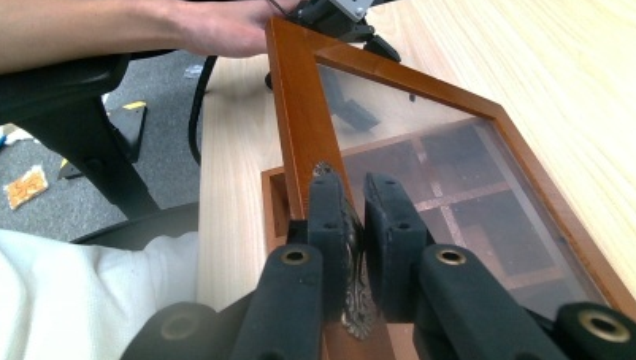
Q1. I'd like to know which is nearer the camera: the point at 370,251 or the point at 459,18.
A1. the point at 370,251

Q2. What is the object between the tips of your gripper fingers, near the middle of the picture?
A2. It is an ornate metal clasp or handle on the edge of a wooden box's lid.

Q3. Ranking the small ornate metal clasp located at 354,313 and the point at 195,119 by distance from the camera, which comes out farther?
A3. the point at 195,119

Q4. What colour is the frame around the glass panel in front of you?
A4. Reddish brown

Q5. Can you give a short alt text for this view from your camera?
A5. A robot gripper reaches for the decorative metal fitting on a glass-topped wooden box resting on a table.

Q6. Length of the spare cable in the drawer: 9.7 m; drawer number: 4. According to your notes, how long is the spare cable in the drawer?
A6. The spare cable in the drawer is 9.7 m long.

